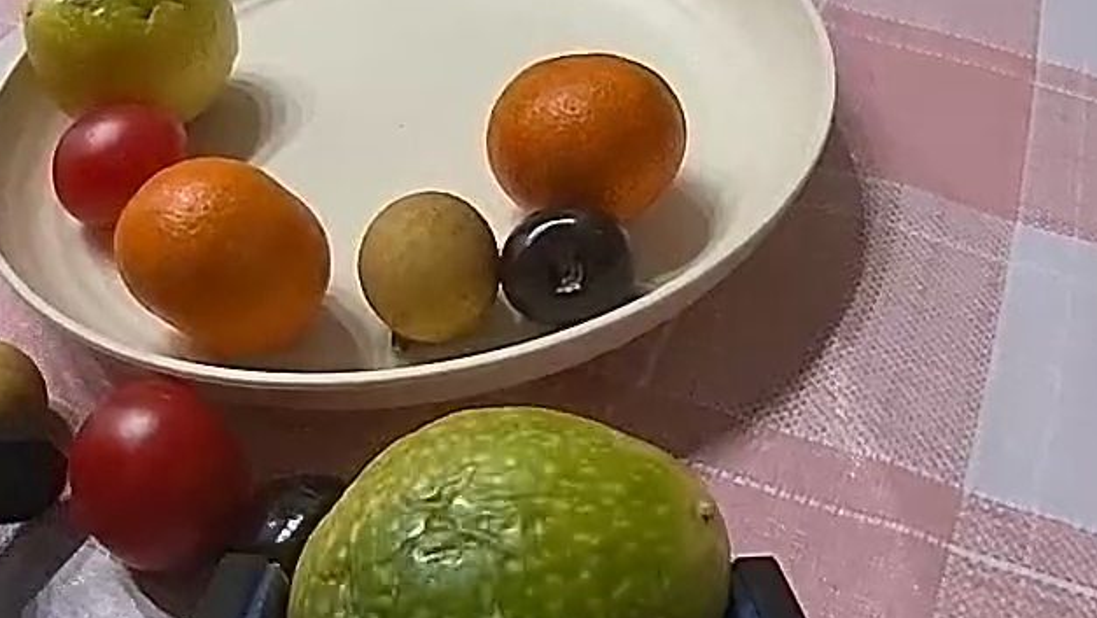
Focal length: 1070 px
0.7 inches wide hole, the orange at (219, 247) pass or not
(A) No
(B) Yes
(A)
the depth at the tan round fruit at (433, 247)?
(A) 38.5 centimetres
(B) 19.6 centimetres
(B)
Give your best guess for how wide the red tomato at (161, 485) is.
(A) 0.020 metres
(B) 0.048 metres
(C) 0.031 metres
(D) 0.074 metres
(C)
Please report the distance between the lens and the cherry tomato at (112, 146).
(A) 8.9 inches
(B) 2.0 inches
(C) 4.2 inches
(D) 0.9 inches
(A)
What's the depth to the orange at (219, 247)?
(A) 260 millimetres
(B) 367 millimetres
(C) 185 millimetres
(C)
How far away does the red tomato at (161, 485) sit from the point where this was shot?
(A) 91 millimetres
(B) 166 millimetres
(B)
